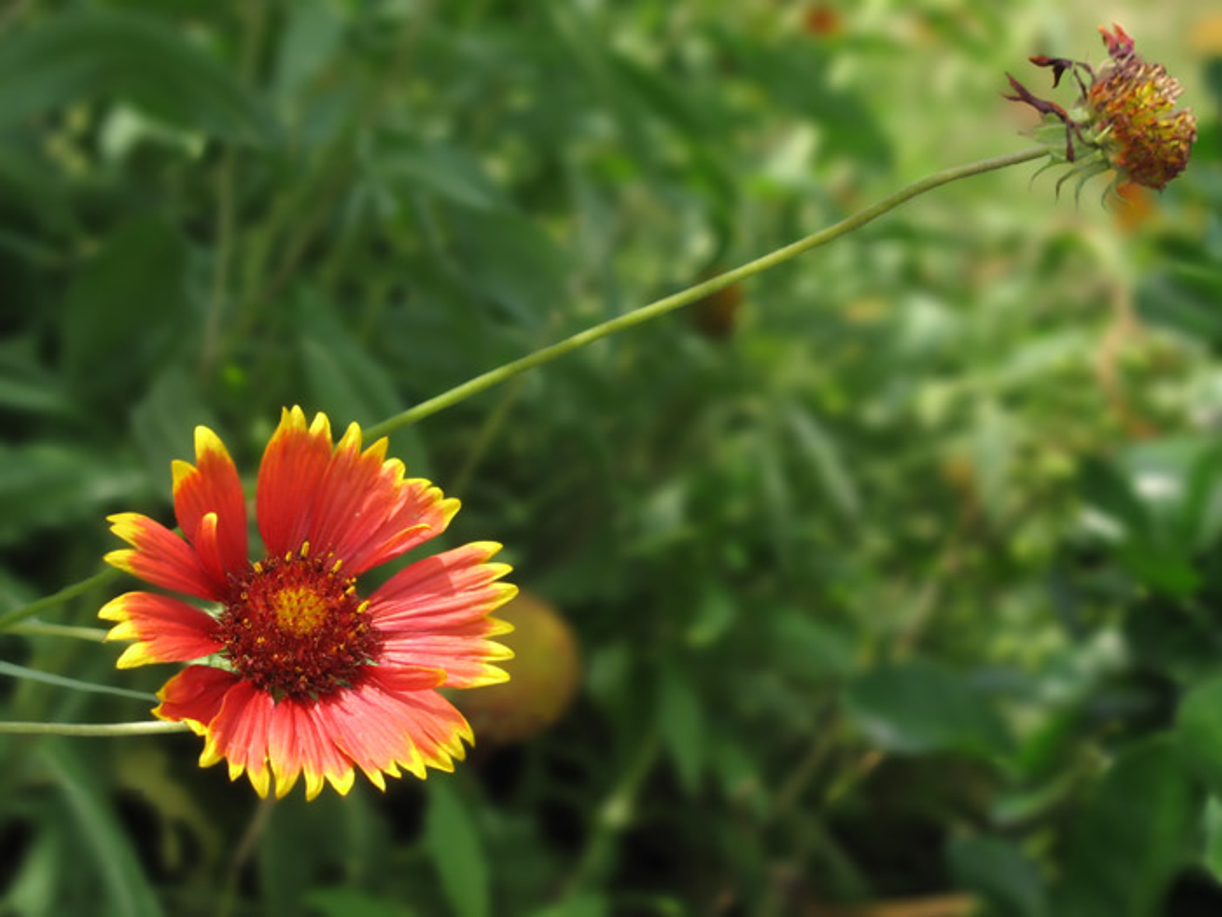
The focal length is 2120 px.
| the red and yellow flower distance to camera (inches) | 13.0 |
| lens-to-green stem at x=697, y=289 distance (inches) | 11.5 |
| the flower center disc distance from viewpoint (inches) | 12.8 |
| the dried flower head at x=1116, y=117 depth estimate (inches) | 11.6 |
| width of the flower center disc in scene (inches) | 0.9 |
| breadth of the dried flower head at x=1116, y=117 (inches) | 1.1 |
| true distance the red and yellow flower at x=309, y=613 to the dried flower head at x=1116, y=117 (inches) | 5.6 |
